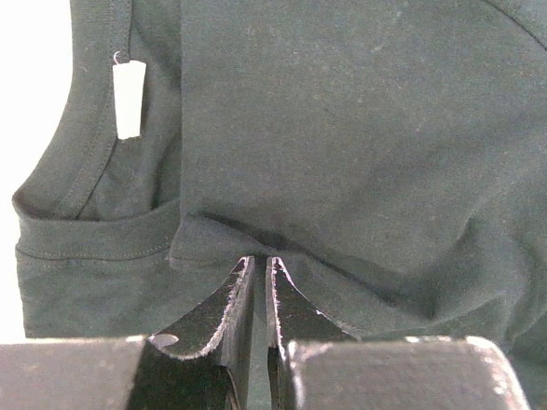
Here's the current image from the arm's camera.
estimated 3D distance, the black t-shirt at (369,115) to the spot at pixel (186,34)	87mm
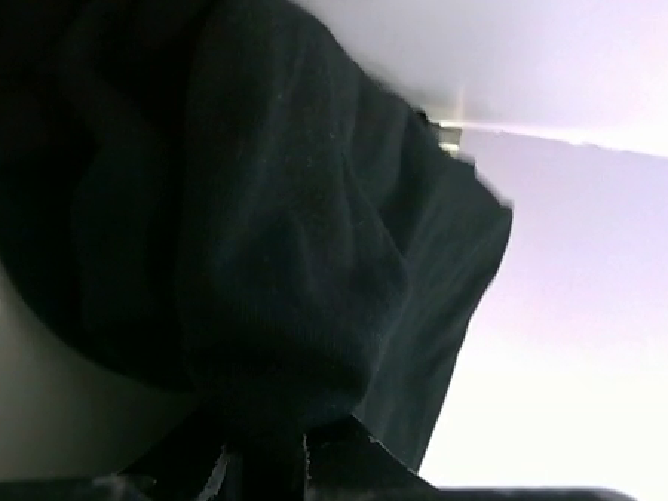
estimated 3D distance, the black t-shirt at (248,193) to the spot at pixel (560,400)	341mm
